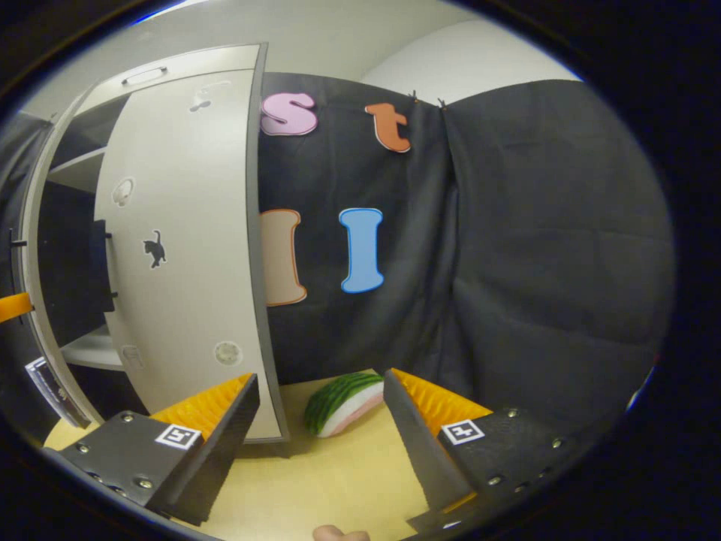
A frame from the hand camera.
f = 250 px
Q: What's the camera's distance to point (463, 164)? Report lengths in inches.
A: 30.9 in.
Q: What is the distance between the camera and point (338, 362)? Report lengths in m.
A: 0.814 m.
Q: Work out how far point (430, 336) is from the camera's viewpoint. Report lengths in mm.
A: 964 mm.
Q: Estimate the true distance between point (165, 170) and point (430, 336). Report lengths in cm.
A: 105.2 cm.
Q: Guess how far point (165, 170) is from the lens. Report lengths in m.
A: 0.220 m.
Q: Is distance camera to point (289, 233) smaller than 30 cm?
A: No.
